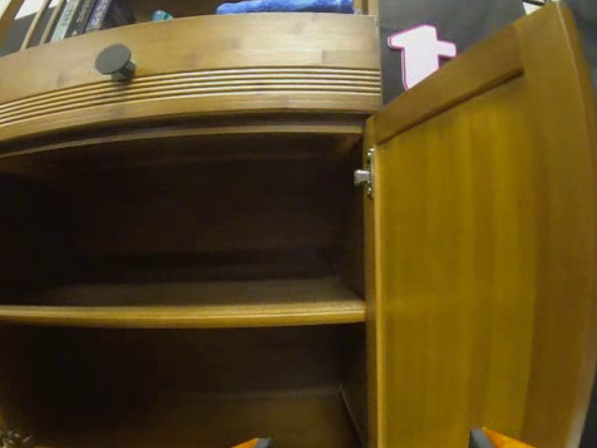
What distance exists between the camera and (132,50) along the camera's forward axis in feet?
1.345

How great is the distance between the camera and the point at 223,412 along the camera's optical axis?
2.490ft

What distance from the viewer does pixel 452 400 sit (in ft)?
0.846

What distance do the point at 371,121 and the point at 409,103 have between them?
101mm

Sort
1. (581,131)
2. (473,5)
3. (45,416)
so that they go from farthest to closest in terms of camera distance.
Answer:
(473,5) → (45,416) → (581,131)

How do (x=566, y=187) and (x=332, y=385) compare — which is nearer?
(x=566, y=187)

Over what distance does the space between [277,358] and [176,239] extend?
0.389 metres

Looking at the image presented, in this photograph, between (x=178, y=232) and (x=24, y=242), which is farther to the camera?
(x=178, y=232)

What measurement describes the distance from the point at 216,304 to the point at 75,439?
17.98 inches

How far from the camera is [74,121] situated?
1.274 ft

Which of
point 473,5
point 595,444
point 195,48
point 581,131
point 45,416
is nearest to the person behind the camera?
point 581,131

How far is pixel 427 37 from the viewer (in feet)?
3.548

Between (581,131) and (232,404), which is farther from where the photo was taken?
(232,404)

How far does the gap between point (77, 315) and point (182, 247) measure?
1.429ft

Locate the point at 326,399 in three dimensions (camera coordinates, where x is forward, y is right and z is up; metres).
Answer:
(0.831, 0.055, -0.450)

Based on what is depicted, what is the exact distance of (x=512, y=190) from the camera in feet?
0.648

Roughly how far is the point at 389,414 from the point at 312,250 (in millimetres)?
520

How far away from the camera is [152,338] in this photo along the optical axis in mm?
878

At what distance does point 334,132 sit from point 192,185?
51.1 cm

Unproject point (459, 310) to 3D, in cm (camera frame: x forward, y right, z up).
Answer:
(25.3, 11.0, -6.7)

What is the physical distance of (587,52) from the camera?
912mm

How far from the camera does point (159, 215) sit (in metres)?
0.868

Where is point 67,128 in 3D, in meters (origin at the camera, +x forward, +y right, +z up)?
(0.394, -0.266, 0.129)
